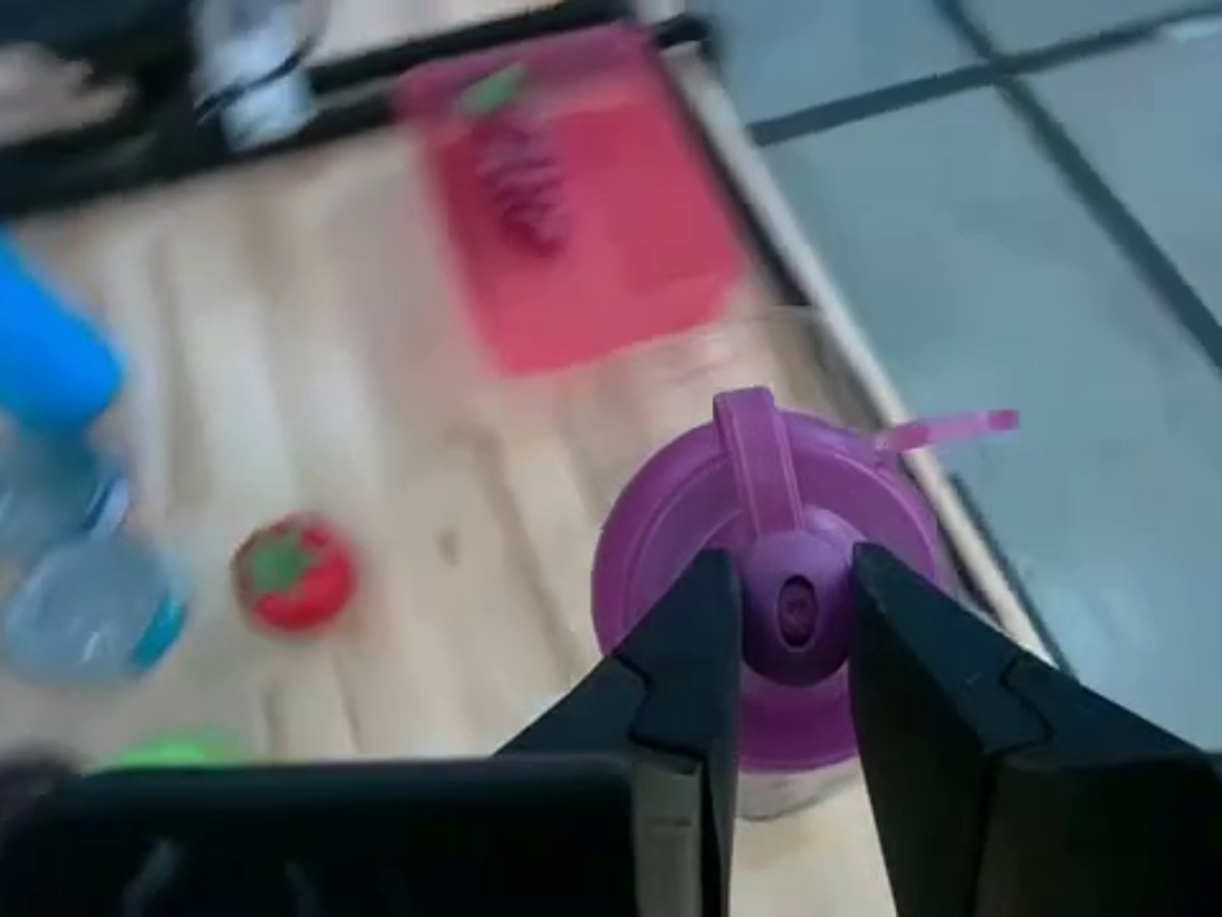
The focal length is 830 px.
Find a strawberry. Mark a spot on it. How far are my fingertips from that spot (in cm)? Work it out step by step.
Where the fingertips would meet: pixel (809, 592), depth ≈ 10.9 cm
Strawberry: pixel (294, 561), depth ≈ 45.7 cm
Ahead = object depth − fingertip depth = 45.7 − 10.9 = 34.8 cm
Right of the fingertips ≈ -25.2 cm
Down from the fingertips ≈ 4.3 cm
Straight-line distance = √(ahead² + right² + down²) = √(34.8² + (-25.2)² + 4.3²) = 43.2 cm
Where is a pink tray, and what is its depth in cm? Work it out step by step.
Position in the image: (627, 164)
Opposite edges: (448, 235), (695, 147)
Apparent span = √((695 − 448)² + (235 − 147)²) = 262 px
Real span ≈ 20.0 cm
Distance from the camera = focal length × real span ÷ apparent span = 830 × 20.0 ÷ 262 = 63.4 cm
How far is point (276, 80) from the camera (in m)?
0.653
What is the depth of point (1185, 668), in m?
1.383
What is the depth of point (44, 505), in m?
0.494
